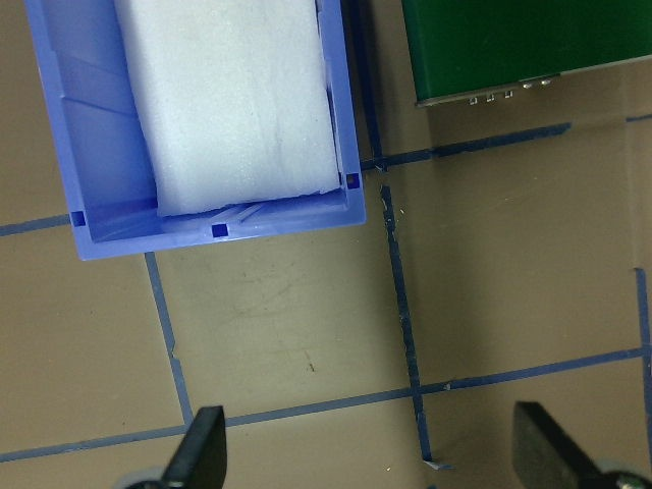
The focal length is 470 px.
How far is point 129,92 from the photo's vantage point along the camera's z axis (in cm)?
41.1

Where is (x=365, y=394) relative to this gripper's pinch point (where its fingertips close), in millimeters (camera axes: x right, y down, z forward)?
(25, 97, 332)

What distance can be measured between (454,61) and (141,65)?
10.43 inches

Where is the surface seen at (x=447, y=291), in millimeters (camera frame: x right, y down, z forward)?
(119, 46, 474)

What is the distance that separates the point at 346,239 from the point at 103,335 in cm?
26.7

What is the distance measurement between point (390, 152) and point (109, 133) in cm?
24.5

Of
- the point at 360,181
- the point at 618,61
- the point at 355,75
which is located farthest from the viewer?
the point at 355,75

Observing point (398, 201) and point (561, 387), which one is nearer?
point (398, 201)

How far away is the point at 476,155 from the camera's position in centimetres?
45.2

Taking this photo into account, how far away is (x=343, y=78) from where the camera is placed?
12.15 inches

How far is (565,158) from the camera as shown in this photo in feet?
1.484

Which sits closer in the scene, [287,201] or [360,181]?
[360,181]

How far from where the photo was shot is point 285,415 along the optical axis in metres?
0.496

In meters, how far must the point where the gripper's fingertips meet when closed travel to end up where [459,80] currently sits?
0.299

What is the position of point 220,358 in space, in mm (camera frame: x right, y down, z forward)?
(-111, 115, 486)

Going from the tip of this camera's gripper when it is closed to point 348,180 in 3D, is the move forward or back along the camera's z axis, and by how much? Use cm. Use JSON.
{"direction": "forward", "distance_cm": 15.8}

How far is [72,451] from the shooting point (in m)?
0.504

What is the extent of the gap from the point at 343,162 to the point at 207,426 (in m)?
0.220

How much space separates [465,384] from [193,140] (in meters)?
0.361

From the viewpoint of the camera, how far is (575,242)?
0.466m

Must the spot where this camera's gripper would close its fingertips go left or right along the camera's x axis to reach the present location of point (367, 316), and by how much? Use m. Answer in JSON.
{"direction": "right", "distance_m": 0.026}

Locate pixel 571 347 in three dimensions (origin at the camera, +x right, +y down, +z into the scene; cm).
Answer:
(24.8, 10.4, 48.4)

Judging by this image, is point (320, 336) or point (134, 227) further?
point (320, 336)

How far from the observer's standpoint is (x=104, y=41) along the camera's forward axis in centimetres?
38.0

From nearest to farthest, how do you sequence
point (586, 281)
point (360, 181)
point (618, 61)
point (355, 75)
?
point (360, 181)
point (618, 61)
point (355, 75)
point (586, 281)

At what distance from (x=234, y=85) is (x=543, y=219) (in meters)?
0.318

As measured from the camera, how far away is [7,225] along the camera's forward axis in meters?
0.465
